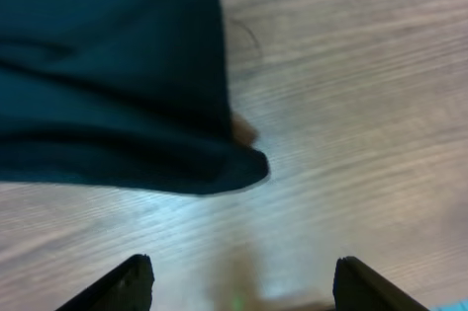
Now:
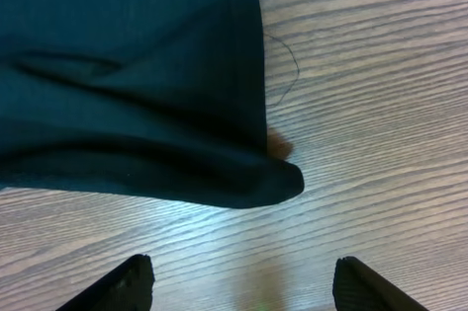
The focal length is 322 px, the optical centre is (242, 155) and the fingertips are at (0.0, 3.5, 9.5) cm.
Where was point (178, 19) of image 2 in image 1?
[133, 0]
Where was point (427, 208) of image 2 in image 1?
[392, 192]
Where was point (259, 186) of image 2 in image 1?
[224, 173]
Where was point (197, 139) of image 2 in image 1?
[159, 127]
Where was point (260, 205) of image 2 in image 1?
[227, 193]
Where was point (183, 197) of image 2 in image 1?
[147, 187]
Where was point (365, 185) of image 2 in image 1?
[332, 170]
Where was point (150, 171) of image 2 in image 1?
[111, 160]
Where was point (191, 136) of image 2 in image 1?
[153, 124]
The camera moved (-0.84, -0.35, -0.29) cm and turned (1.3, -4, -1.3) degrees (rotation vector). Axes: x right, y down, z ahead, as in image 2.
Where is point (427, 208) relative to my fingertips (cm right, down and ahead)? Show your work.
Same point in image 1: (392, 192)
Lens distortion: small
Without the rotation = (392, 192) rotated by (-1.3, 4, 1.3) degrees = (420, 205)
Shift in x = 420 - 427 = -7 px, too small to triangulate
Estimated depth ~ 28.0 cm
Right of the camera ~ 16.3 cm
Down from the camera ~ 4.7 cm
Offset = (right, down, depth) - fingertips = (16.3, 4.7, 28.0) - (0.0, 3.5, 9.5) = (16.3, 1.2, 18.5) cm
Between the fingers? no
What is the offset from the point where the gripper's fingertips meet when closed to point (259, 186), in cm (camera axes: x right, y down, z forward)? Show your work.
Same point in image 1: (224, 173)
Lens distortion: small, but the point shifts too little to triangulate reliably
Estimated depth ~ 24.6 cm
Right of the camera = (x - centre x) * depth / focal length = (259 - 242) * 24.6 / 322 = 1.3 cm
Down from the camera = (y - centre y) * depth / focal length = (186 - 155) * 24.6 / 322 = 2.4 cm
Offset = (right, down, depth) - fingertips = (1.3, 2.4, 24.6) - (0.0, 3.5, 9.5) = (1.3, -1.1, 15.1) cm
Between the fingers? no
